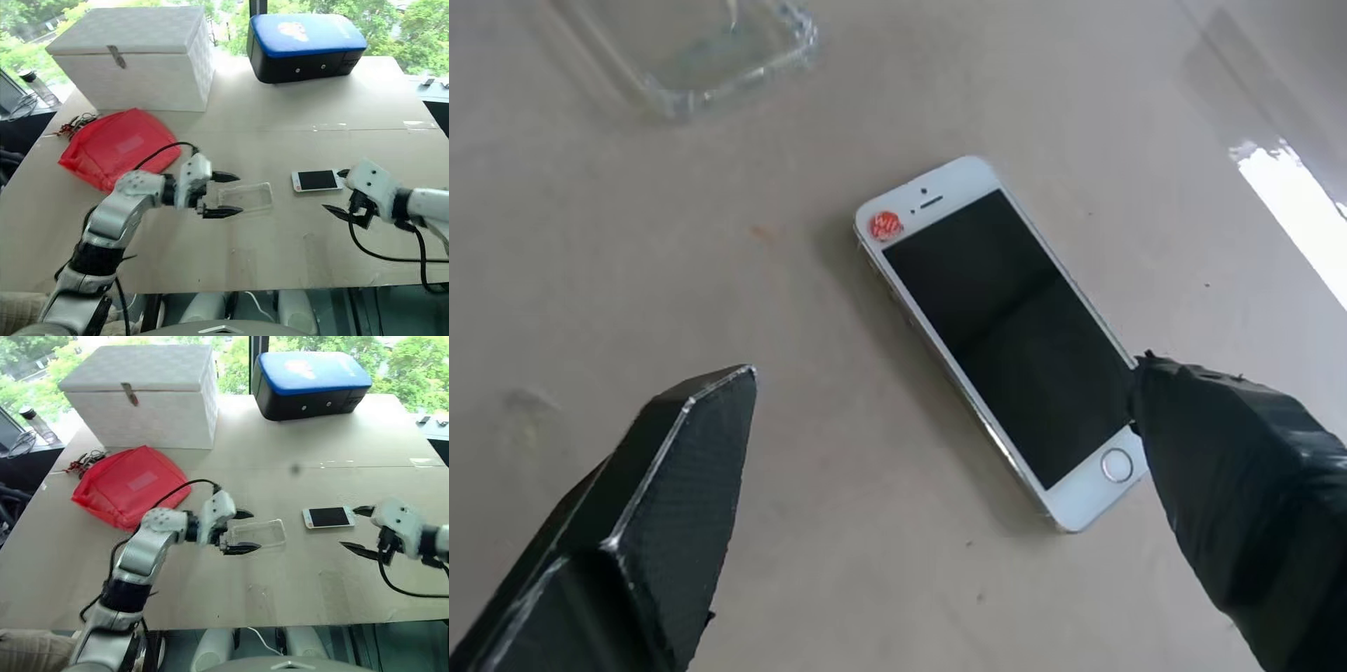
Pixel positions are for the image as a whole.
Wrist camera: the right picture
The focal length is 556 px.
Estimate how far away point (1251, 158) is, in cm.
23.1
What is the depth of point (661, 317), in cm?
15.9
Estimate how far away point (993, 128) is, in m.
0.21
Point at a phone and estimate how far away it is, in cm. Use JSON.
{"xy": [1003, 329], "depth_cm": 17.8}
